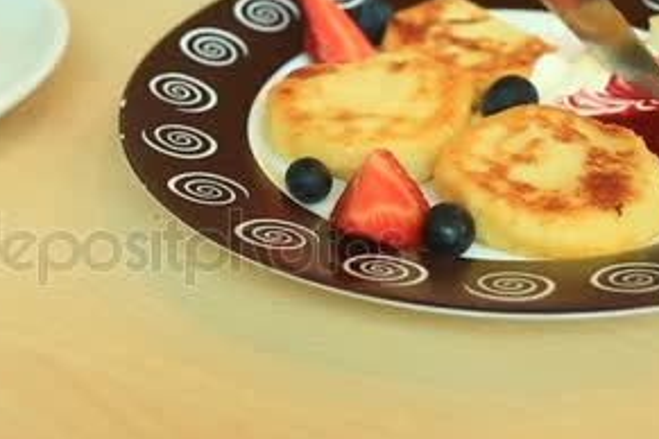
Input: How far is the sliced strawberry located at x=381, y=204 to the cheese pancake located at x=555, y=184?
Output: around 5.4 centimetres
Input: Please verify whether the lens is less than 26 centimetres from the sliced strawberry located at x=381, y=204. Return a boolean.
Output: false
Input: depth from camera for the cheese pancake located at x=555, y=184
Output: around 56.5 centimetres
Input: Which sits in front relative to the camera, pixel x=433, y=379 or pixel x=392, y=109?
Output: pixel x=433, y=379
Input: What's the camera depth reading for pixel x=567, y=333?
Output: around 53.4 centimetres
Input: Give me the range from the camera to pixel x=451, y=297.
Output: around 51.5 centimetres
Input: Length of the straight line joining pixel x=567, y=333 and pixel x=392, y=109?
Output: around 10.5 centimetres
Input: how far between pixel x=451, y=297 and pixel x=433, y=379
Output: around 2.3 centimetres
